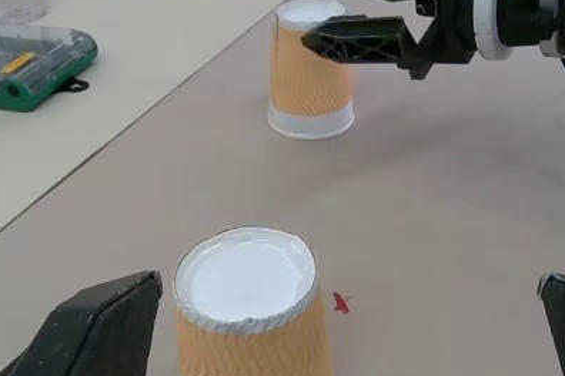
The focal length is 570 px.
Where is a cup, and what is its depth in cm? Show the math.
Pixel: (256, 368)
Opposite edges: (179, 355), (329, 346)
Size in pixels = √((329 - 179)² + (355 - 346)²) = 150 px
Actual size ≈ 5.5 cm
Distance from the camera = focal length × actual size / size in pixels = 570 × 5.5 / 150 = 20.9 cm
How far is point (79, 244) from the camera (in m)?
0.332
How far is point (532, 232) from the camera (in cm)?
32.8
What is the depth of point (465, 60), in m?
0.338
